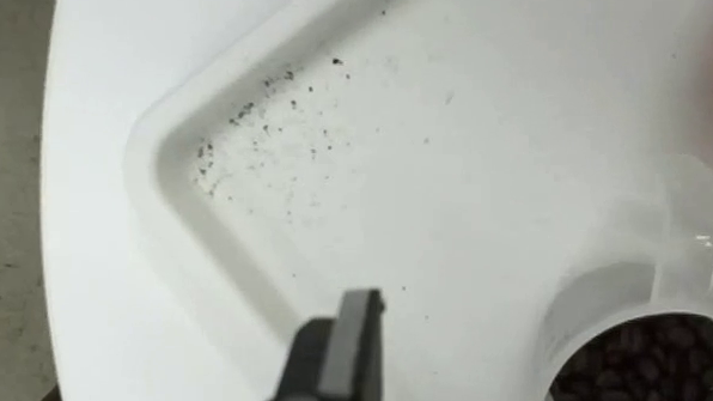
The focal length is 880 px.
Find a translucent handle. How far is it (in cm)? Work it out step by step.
Location: (710, 229)
Opposite edges: (699, 307), (709, 167)
Span in the image = sqrt((709 - 699)**2 + (307 - 167)**2) = 140 px
Actual span ~ 5.6 cm
Depth = focal length * actual span / span in the image = 880 * 5.6 / 140 = 35.2 cm
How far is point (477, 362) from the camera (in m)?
0.372
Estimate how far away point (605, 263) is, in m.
0.359
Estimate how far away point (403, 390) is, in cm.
37.7
